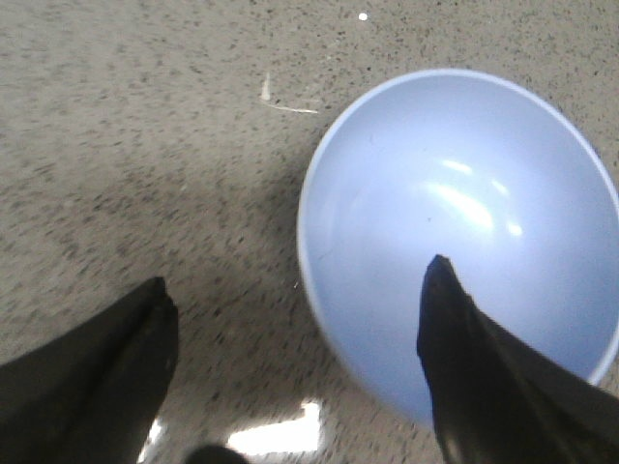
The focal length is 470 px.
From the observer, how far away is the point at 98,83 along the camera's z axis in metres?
0.220

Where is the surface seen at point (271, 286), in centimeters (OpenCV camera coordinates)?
(-1.8, 3.4, 21.4)

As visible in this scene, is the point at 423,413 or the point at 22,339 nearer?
the point at 423,413

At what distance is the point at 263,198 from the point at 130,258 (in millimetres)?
64

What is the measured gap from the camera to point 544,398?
0.072 m

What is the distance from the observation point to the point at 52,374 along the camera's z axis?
2.76 inches

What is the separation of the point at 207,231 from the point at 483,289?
0.132 metres

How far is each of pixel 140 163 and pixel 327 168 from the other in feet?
0.292

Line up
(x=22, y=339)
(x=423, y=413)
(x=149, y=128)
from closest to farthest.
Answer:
1. (x=423, y=413)
2. (x=22, y=339)
3. (x=149, y=128)

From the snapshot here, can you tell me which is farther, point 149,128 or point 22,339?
point 149,128

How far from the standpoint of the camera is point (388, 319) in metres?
0.216

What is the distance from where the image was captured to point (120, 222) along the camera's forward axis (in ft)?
0.677

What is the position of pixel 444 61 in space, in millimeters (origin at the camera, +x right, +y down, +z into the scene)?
(74, -82, 263)

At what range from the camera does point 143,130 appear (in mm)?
219

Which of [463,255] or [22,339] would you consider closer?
[22,339]

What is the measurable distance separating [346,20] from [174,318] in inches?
7.94

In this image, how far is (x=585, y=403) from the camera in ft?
0.226

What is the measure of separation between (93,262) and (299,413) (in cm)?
10.8

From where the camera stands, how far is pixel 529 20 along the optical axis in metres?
0.283

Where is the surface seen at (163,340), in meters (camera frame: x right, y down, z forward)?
(-0.031, 0.028, 0.101)

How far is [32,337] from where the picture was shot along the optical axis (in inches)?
7.43

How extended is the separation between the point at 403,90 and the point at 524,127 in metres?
0.058

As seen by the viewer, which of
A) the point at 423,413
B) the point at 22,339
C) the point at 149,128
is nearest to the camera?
the point at 423,413
